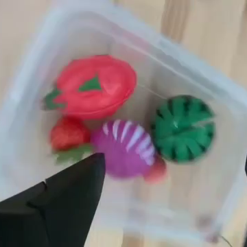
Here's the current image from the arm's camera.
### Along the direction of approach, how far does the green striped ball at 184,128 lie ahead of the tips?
Around 3.1 inches forward.

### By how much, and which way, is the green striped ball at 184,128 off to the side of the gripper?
Roughly 0.5 inches to the right for the green striped ball at 184,128.

